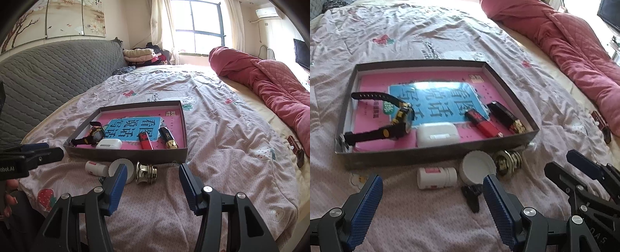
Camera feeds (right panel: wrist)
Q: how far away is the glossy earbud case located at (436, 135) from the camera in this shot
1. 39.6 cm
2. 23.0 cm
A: 2. 23.0 cm
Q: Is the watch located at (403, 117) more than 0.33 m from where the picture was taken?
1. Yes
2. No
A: 2. No
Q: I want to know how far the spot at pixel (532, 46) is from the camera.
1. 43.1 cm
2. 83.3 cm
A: 2. 83.3 cm
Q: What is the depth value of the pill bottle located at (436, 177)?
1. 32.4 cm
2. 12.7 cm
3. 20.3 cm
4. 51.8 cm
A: 3. 20.3 cm
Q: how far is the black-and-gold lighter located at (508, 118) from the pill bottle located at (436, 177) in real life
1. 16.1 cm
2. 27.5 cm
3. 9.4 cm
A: 1. 16.1 cm
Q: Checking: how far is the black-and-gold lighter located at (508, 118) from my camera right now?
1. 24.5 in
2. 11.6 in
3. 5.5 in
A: 2. 11.6 in
